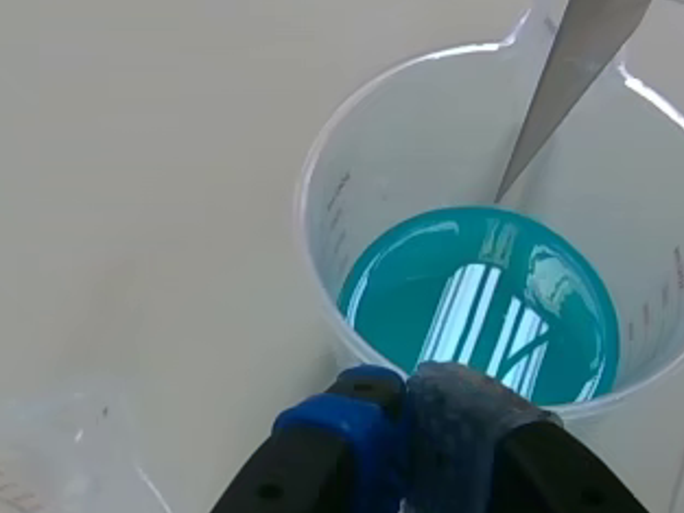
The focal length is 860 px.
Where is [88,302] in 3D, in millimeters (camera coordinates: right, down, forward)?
(-80, 15, 270)

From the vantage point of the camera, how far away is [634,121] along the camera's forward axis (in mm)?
205

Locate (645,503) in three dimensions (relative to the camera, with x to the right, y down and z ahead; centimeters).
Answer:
(8.6, 7.0, 23.8)

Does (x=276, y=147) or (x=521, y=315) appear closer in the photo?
(x=521, y=315)

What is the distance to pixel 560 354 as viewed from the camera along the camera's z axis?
23.5cm

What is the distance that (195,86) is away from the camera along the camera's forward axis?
1.018ft

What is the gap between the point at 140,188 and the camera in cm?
29.0

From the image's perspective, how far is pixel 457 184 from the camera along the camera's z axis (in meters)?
0.25

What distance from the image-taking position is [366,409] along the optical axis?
11.3cm

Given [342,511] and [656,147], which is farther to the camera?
[656,147]

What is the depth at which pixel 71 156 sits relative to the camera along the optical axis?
0.30 meters

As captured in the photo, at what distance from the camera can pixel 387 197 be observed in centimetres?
23.8

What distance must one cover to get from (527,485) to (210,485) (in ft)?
0.54

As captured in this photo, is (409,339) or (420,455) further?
(409,339)

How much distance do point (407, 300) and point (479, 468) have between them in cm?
14.0

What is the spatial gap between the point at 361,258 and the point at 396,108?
0.05 metres

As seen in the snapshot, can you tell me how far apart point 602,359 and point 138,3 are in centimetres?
21.2

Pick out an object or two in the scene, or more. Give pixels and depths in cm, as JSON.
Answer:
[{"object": "blue liquid", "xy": [477, 302], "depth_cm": 24.6}]
